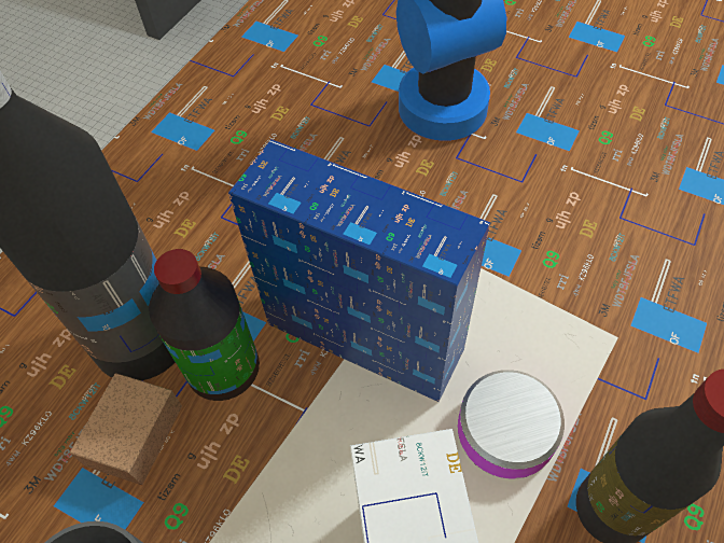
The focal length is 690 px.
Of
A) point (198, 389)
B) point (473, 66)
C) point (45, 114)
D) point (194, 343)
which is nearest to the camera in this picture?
point (45, 114)

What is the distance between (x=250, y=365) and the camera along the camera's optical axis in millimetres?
597

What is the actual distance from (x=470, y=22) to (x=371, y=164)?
0.595ft

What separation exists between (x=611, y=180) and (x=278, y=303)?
38.8cm

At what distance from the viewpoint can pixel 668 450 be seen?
0.40 metres

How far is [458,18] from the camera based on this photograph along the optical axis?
0.66 m

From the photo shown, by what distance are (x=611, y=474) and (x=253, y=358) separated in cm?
30.5

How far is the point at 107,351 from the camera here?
57.2cm

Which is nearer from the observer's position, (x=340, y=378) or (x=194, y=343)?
(x=194, y=343)

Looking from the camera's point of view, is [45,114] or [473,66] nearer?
[45,114]

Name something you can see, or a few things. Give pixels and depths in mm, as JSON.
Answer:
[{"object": "bottle", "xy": [203, 326], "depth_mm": 511}, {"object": "box", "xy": [127, 429], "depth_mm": 560}]

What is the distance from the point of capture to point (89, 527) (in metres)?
0.48

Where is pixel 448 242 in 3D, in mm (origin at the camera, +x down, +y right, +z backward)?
(-19, 58, -456)

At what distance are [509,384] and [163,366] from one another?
0.997 feet

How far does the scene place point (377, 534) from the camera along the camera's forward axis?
1.300 ft

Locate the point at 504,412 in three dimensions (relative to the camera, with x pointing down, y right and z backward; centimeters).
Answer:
(11.5, 11.6, -55.7)

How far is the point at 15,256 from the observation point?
18.20 inches

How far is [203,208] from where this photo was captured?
28.65 inches
